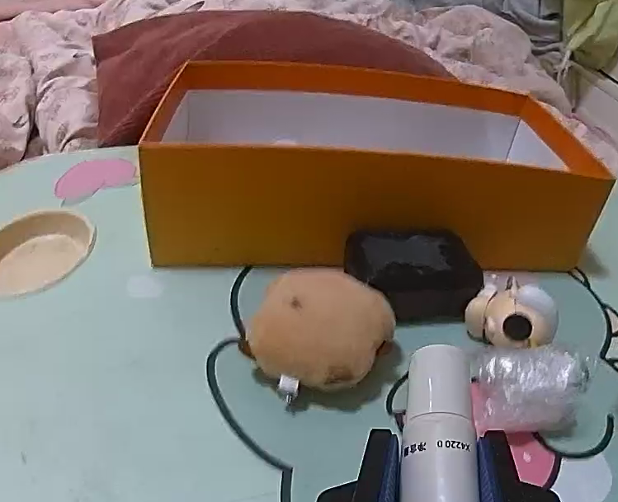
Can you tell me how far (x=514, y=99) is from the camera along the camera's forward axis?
33.0 centimetres

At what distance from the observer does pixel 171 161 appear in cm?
21.4

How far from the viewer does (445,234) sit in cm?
24.0

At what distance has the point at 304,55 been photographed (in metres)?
0.370

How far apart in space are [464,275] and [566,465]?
0.093 meters

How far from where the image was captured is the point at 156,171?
21.6 cm

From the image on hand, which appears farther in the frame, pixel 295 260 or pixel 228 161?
pixel 295 260

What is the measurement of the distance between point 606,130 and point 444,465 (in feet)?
3.388

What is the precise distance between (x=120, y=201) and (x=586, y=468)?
28.6 centimetres

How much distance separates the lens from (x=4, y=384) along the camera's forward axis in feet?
0.609

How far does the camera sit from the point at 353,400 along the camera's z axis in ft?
0.626

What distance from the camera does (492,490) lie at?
8.4 centimetres

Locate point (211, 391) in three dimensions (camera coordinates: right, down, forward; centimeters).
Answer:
(-4.0, 5.3, 19.1)

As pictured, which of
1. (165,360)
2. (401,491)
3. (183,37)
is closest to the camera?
(401,491)

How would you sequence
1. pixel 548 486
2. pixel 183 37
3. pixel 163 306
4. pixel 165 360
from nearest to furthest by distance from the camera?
pixel 548 486 → pixel 165 360 → pixel 163 306 → pixel 183 37

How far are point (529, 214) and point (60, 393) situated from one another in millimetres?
235

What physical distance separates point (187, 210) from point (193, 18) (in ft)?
0.932

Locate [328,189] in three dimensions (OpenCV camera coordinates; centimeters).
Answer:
(0.8, -2.8, 22.6)

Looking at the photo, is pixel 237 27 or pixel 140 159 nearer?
pixel 140 159

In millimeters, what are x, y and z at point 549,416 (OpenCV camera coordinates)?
(87, 61, 165)

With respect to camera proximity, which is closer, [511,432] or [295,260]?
[511,432]

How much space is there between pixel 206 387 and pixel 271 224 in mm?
82

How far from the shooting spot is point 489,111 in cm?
33.6
